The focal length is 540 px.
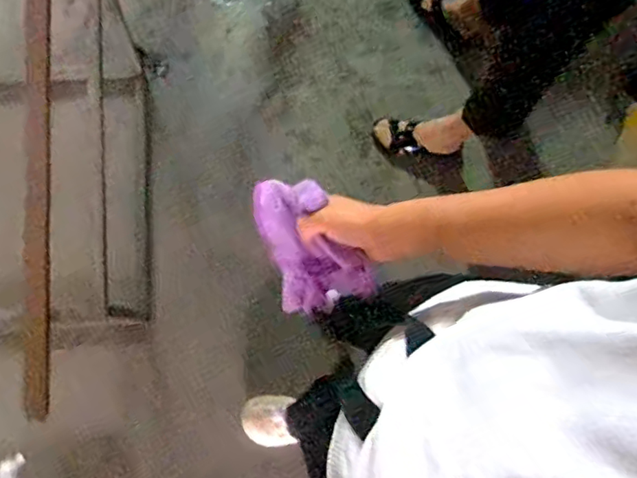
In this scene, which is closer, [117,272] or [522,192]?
[522,192]

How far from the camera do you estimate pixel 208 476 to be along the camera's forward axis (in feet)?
4.215

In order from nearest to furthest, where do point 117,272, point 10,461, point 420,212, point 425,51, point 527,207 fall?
point 527,207
point 420,212
point 10,461
point 117,272
point 425,51

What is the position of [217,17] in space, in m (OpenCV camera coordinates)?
(-0.283, -0.618, 1.488)

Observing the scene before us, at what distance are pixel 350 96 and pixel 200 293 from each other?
644 millimetres

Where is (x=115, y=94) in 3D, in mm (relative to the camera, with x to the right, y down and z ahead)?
(-470, -336, 1211)

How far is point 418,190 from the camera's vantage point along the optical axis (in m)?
1.428

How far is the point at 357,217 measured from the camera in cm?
53.1

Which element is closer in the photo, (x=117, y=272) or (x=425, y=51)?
(x=117, y=272)

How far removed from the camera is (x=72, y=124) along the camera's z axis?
1092mm

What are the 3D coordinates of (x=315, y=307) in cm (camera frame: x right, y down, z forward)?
(-0.5, 7.9, 62.8)

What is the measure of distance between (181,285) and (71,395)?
370 millimetres

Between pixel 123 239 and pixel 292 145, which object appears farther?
pixel 292 145

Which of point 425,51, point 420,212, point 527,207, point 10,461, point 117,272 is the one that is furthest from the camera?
point 425,51

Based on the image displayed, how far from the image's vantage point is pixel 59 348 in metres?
1.168

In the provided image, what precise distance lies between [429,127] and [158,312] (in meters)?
0.803

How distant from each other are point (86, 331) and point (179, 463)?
391 mm

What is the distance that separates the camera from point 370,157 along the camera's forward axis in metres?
1.451

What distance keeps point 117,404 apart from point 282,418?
40.5cm

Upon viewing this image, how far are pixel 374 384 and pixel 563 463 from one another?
23.7cm

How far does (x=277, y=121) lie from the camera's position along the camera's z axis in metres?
1.472

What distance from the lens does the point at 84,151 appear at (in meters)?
1.116

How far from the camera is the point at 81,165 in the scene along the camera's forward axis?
1.119 meters
